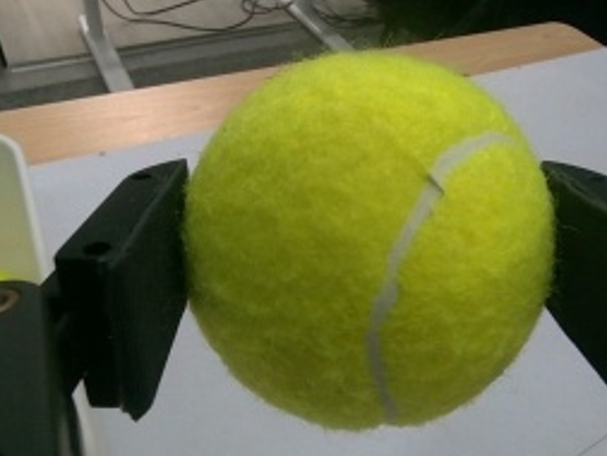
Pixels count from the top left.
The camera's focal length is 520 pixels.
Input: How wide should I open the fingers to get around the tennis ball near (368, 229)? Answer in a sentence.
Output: A gripper closing on the tennis ball near (368, 229) needs an opening of about 0.055 meters.
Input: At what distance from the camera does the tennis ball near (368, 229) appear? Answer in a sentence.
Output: From the viewpoint of this photo, the tennis ball near (368, 229) is 0.063 meters away.
